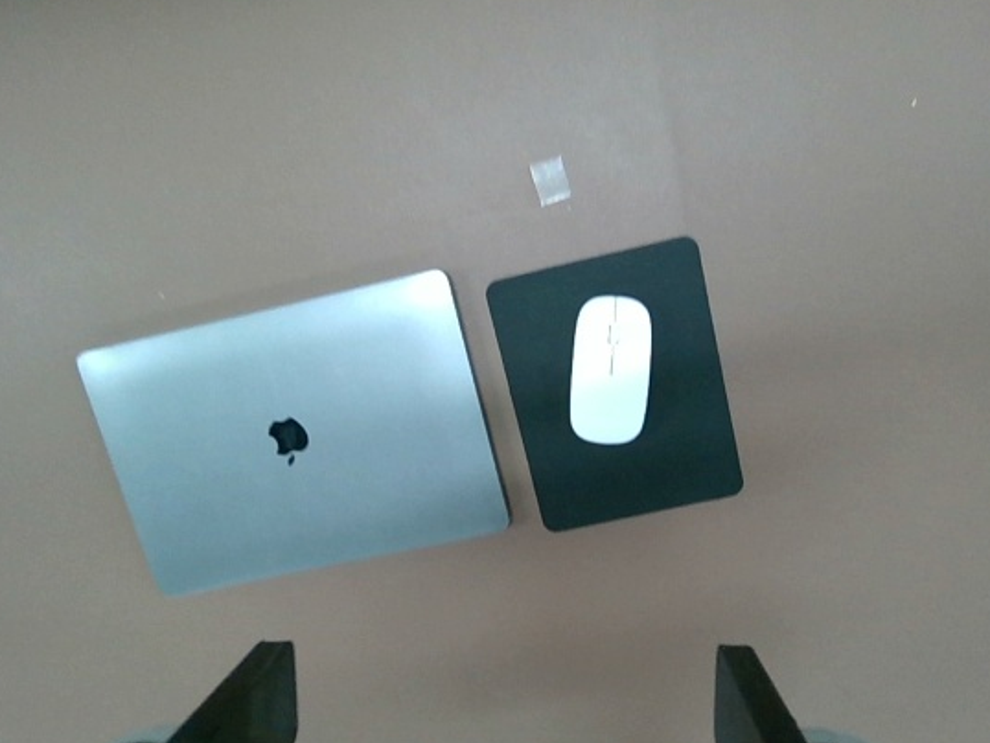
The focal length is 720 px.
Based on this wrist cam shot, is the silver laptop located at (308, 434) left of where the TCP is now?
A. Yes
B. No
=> A
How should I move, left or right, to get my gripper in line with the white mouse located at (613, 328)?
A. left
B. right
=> B
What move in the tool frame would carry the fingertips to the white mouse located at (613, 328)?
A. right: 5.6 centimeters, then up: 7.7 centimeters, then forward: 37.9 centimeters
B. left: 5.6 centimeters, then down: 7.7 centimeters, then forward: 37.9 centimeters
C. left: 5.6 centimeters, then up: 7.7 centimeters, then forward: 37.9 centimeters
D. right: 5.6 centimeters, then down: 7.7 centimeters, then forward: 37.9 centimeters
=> A
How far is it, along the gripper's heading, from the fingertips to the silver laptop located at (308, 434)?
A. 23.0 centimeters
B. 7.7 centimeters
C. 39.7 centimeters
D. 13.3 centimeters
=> C
